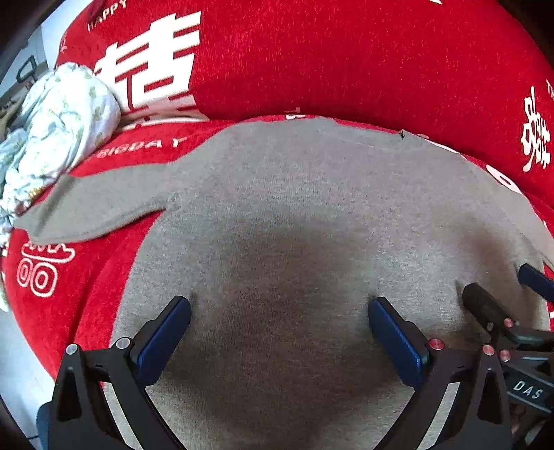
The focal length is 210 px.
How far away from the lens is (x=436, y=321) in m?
0.097

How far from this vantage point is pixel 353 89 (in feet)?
0.863

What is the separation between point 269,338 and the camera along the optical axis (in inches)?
4.02

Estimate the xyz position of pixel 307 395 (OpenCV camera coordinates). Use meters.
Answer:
(0.014, 0.078, 0.083)

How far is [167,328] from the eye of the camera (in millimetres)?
80

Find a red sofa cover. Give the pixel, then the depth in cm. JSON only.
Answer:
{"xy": [346, 59], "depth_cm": 22.6}

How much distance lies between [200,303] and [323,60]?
34.8 cm

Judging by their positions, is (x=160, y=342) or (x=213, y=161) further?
(x=213, y=161)

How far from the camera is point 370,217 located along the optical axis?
15.1 centimetres

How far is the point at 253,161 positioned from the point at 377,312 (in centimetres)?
17.5

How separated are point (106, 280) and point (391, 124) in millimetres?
454

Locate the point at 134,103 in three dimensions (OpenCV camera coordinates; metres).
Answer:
(-0.323, -0.296, 0.323)

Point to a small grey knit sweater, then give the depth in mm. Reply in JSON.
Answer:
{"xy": [312, 194], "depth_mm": 168}

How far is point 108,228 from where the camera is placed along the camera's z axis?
0.569ft

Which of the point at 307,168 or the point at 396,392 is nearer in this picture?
the point at 396,392

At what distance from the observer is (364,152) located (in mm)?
221

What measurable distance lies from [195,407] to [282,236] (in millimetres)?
119

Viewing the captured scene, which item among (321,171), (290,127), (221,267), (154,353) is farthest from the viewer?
(290,127)

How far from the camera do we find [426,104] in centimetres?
23.7

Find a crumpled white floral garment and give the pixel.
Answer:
(59, 121)
